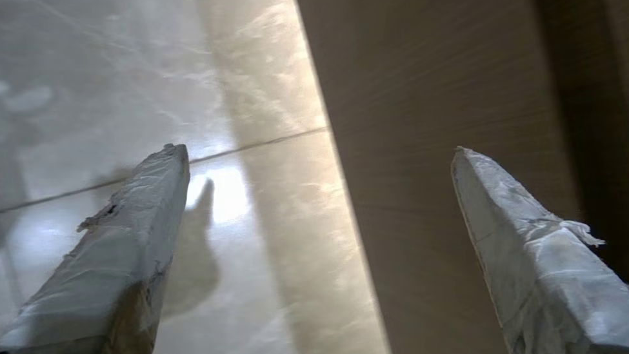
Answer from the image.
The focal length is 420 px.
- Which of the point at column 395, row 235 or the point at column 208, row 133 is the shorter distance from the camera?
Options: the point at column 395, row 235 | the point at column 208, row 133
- the point at column 395, row 235
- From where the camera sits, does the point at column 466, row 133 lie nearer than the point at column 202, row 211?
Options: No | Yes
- Yes
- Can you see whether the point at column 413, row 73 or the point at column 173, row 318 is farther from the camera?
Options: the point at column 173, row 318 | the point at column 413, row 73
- the point at column 173, row 318
